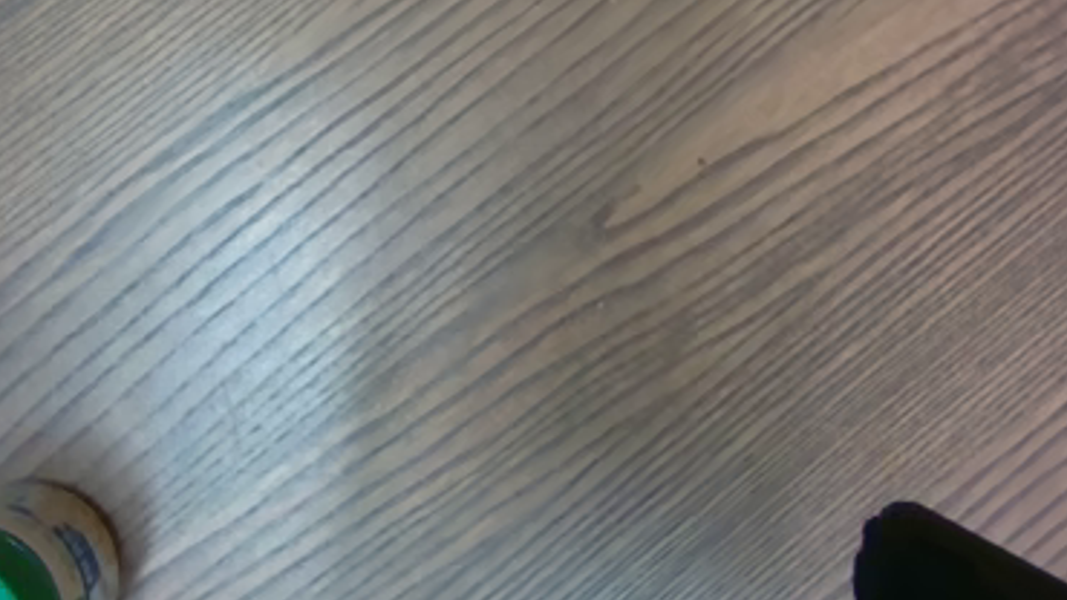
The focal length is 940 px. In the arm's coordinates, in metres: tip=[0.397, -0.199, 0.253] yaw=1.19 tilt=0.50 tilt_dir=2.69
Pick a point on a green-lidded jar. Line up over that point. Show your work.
Green-lidded jar: pixel (21, 558)
Where the gripper would land: (389, 345)
Error right in the picture ≈ -0.109 m
Error up in the picture ≈ -0.058 m
Picture right, in the arm's axes = (cos(yaw), sin(yaw)) = (cos(1.19), sin(1.19)) = (0.372, 0.928)
Picture up, in the arm's axes = (-sin(yaw), cos(yaw)) = (-0.928, 0.372)
Move = error right * picture right + error up * picture up = -0.109 * (0.372, 0.928) + (-0.058) * (-0.928, 0.372) = (0.013, -0.123) m
Target = tip + move = (0.397, -0.199) + (0.013, -0.123) = (0.410, -0.322) m
Length of the move = sqrt(0.013^2 + (-0.123)^2) = 0.124 m
Lined up before moving (within 0.02 m)? 0.124 >= 0.02, so no
